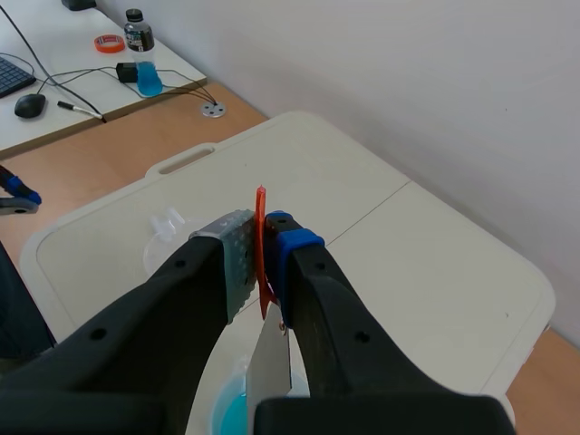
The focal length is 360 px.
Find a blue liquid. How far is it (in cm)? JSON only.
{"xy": [149, 86], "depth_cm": 103.8}
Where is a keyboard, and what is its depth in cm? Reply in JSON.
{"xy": [14, 79], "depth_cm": 100.1}
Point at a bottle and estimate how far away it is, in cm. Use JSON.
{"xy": [138, 31], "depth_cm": 90.5}
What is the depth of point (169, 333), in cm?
7.7
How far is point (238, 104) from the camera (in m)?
1.071
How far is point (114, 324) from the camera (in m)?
0.066
